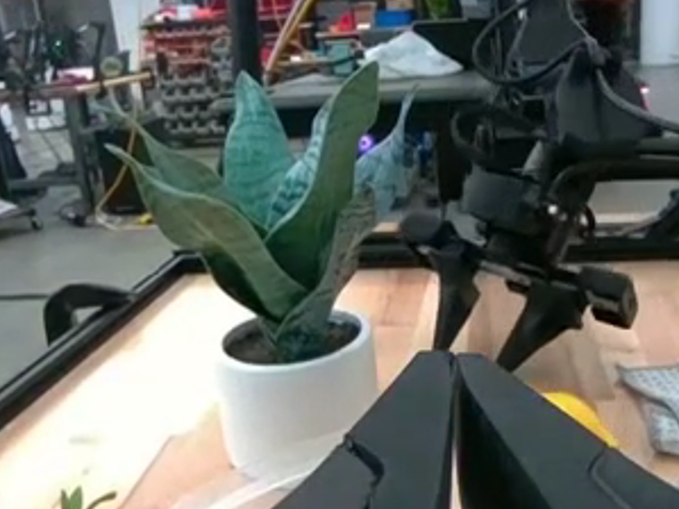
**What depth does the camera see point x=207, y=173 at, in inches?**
Looks like 16.0 in.

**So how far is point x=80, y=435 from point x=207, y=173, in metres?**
About 0.198 m, straight-line.

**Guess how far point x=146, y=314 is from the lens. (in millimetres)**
Roughly 656 mm from the viewpoint.

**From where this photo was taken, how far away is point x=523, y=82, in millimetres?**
The camera is 469 mm from point x=523, y=82.

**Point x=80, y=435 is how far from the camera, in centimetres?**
Approximately 47.7 cm.

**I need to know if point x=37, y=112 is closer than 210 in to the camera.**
yes

